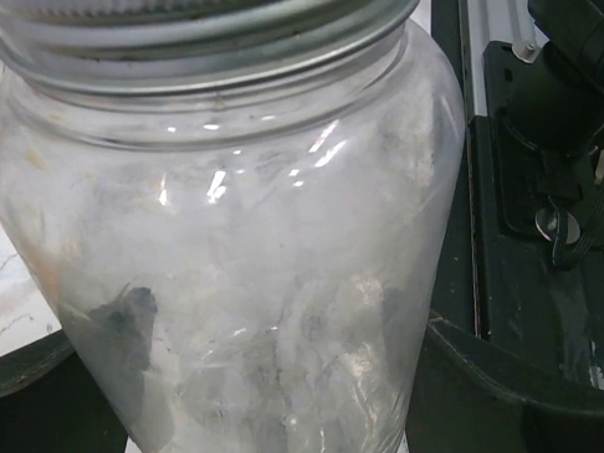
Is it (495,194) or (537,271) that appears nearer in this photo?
(537,271)

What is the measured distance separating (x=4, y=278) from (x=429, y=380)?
242 mm

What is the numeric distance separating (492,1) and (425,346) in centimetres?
47.0

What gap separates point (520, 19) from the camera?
0.468m

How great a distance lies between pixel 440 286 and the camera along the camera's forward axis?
11.77 inches

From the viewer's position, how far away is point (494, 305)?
0.294 meters

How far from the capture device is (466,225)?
0.330 m

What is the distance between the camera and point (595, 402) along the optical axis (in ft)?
0.219

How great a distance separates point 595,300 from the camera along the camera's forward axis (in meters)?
0.301

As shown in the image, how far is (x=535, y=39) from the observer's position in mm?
452

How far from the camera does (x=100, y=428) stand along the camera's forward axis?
0.106 metres

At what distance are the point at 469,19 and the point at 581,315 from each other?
29.6 cm

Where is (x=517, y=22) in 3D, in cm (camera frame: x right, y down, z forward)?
(20.2, -19.1, 46.5)

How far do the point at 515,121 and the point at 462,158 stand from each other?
44mm

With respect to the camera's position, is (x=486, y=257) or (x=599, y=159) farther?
(x=599, y=159)

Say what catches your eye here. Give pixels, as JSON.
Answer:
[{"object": "glass jar", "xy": [224, 246]}]

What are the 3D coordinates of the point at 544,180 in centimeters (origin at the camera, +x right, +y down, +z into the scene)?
(16.8, -3.2, 34.1)

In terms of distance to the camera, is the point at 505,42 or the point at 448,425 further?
the point at 505,42
